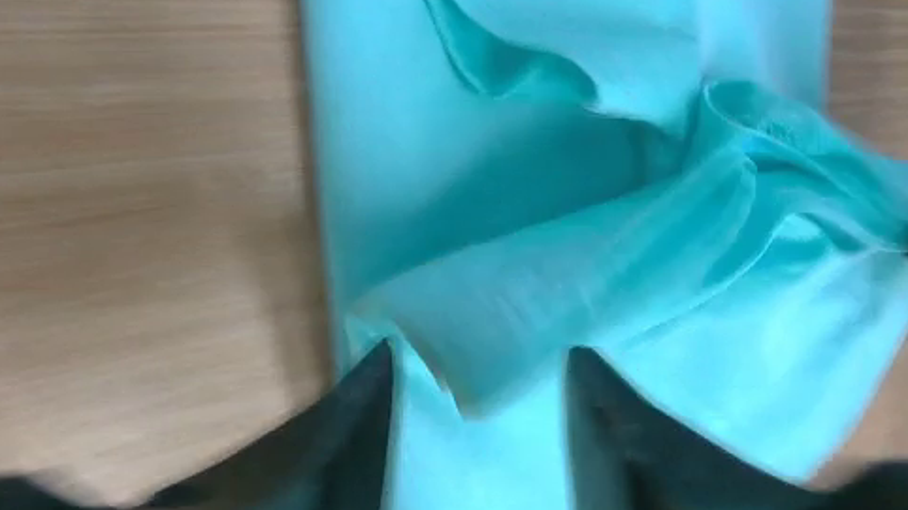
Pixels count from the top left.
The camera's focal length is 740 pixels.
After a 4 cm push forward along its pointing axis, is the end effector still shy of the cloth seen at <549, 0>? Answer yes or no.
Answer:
yes
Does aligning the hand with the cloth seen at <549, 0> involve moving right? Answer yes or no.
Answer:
yes
